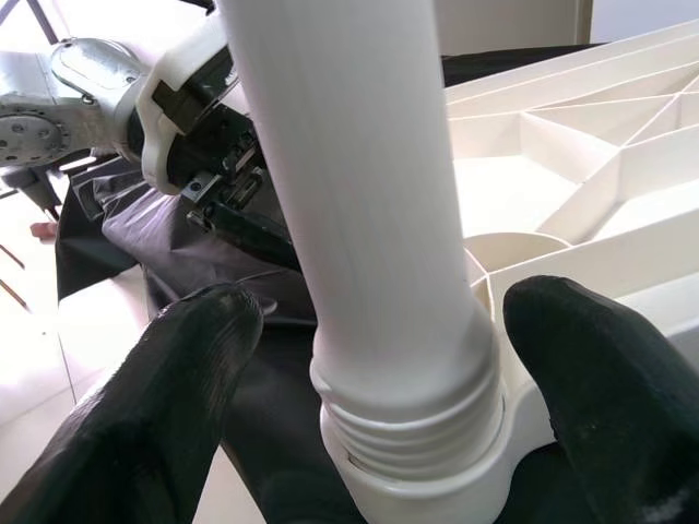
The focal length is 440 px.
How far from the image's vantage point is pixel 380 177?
0.076m

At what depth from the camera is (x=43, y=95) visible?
0.780ft

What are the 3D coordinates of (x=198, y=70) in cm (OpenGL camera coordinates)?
(-5.8, 7.2, -16.9)

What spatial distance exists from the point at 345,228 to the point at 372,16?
35 mm

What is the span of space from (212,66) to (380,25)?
12.6 centimetres

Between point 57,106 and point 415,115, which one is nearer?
point 415,115

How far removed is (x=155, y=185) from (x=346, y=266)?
177 millimetres

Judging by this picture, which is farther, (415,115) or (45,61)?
(45,61)

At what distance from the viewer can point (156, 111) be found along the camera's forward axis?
195 millimetres

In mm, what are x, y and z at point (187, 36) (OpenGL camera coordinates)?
(-61, 82, -163)

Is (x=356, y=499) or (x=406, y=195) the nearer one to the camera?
(x=406, y=195)

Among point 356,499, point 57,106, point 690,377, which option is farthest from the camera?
point 57,106

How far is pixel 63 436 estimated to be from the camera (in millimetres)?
61

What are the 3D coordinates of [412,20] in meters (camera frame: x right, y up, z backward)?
(0.010, 0.036, -0.067)

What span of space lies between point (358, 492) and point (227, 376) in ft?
0.176

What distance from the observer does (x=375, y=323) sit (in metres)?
0.085

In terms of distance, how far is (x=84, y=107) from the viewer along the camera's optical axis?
0.244 m

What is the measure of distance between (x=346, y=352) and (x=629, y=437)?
5.1cm

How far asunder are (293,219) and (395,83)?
0.032 m

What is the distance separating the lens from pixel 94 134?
25.4 cm

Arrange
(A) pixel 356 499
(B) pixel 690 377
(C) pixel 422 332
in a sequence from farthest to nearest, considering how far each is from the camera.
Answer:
(A) pixel 356 499, (C) pixel 422 332, (B) pixel 690 377

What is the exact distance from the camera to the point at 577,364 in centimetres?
7.6

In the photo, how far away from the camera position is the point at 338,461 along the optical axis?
11.5 cm
